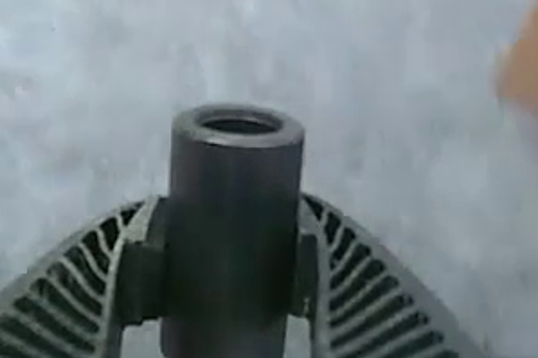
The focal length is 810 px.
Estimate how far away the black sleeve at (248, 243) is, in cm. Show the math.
True size ≈ 2.0 cm
Edge pixels: (163, 240), (298, 245)
Apparent size = √((298 − 163)² + (245 − 240)²) = 135 px
Distance from the camera = focal length × true size / apparent size = 810 × 2.0 / 135 = 12.0 cm
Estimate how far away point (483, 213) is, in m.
0.301
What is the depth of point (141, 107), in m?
0.307
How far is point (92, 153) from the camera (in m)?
0.289
